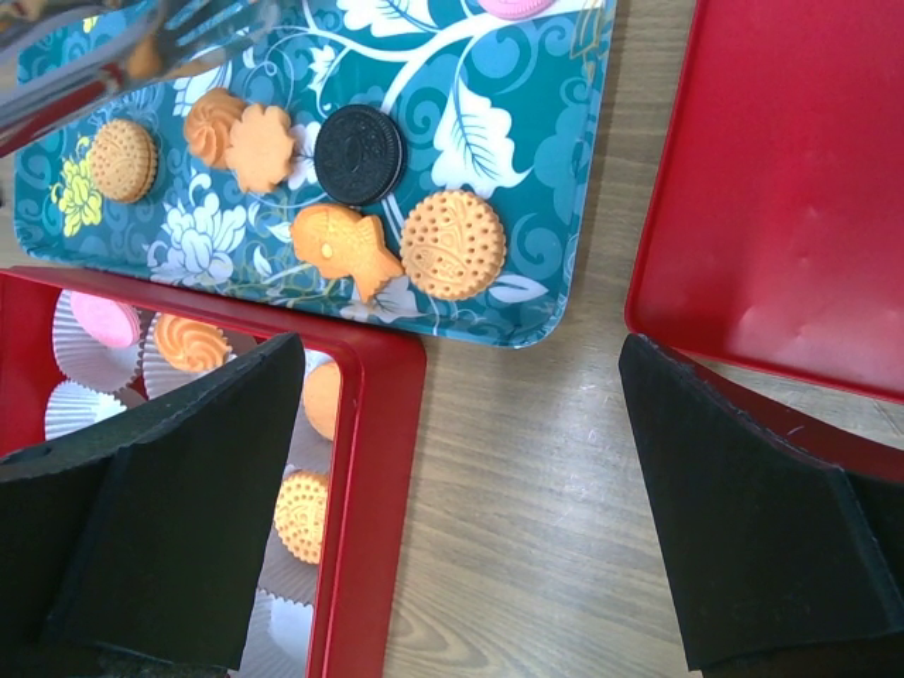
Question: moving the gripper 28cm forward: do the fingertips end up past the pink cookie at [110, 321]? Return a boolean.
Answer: True

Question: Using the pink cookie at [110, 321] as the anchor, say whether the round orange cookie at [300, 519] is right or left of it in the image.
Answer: right

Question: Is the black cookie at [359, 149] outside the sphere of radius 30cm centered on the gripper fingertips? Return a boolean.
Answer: False

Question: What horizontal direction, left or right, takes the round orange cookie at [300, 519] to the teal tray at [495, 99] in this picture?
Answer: right

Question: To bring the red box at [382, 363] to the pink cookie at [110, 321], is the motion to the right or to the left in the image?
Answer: left

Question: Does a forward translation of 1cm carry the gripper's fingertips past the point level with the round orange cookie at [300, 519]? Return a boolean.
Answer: False

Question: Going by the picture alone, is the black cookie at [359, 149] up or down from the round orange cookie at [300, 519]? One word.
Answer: up

